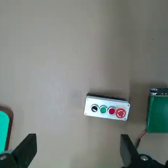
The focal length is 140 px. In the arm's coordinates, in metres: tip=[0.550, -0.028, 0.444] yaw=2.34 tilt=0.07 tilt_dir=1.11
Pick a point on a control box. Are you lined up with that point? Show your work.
Control box: at (107, 109)
Where the gripper would land: (84, 82)
Error right in the picture ≈ 0.088 m
Error up in the picture ≈ -0.099 m
Picture right, in the arm's axes = (cos(yaw), sin(yaw)) = (cos(2.34), sin(2.34)) = (-0.696, 0.718)
Picture up, in the arm's axes = (-sin(yaw), cos(yaw)) = (-0.718, -0.696)
Move = error right × picture right + error up × picture up = 0.088 × (-0.696, 0.718) + (-0.099) × (-0.718, -0.696) = (0.010, 0.132) m
Goal = tip + move = (0.550, -0.028) + (0.010, 0.132) = (0.560, 0.104) m
Length of the move = √(0.010² + 0.132²) = 0.132 m
Lined up (within 0.02 m)? 0.132 ≥ 0.02, so no
